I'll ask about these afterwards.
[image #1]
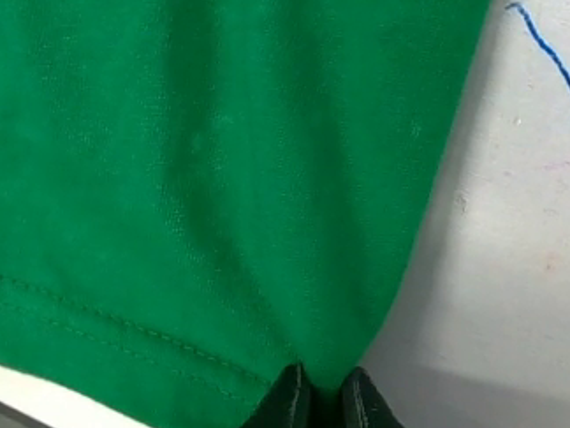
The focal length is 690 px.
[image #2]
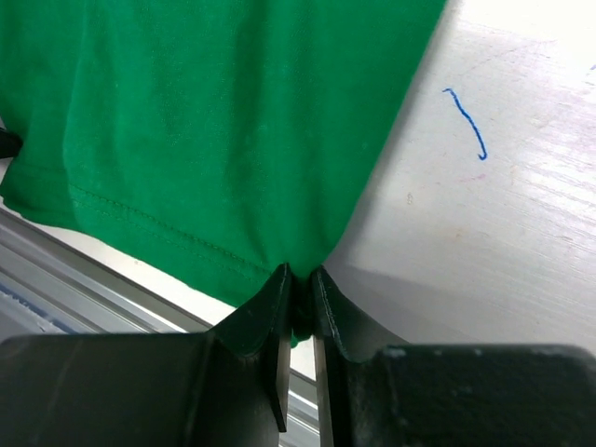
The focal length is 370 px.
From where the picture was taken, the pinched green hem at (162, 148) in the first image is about 14 cm away.
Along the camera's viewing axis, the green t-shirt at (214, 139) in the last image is 14 cm out.
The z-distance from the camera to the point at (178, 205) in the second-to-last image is 15 cm.
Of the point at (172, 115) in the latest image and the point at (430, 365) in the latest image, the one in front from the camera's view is the point at (430, 365) in the latest image.
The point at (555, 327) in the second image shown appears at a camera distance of 12 cm.
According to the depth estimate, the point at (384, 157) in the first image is 13 cm from the camera.
